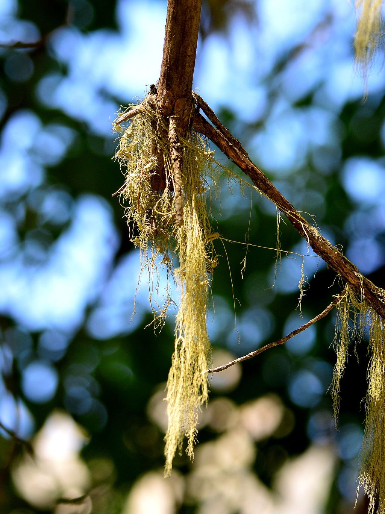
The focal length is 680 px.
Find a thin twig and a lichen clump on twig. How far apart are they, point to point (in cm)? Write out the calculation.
Thin twig: at (279, 341), depth ≈ 34.9 cm
Lichen clump on twig: at (174, 249), depth ≈ 35.8 cm
Difference across the image ≈ 7.2 cm
Depth difference = 35.8 − 34.9 = 0.9 cm
Straight-line distance = √(difference across the image² + depth difference²) = √(7.2² + 0.9²) = 7.3 cm
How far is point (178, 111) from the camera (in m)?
0.328
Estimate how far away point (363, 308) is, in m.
0.360
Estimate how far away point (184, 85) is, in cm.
32.2
